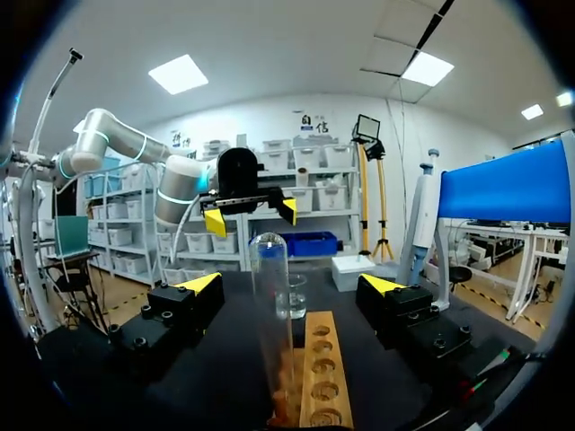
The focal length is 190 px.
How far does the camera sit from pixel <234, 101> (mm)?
~2391mm
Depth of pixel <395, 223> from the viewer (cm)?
~223.5cm
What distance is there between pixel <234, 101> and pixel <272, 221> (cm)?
~184.3cm
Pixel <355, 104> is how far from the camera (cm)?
~229.7cm
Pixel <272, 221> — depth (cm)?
~237.3cm
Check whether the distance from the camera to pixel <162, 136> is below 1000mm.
no
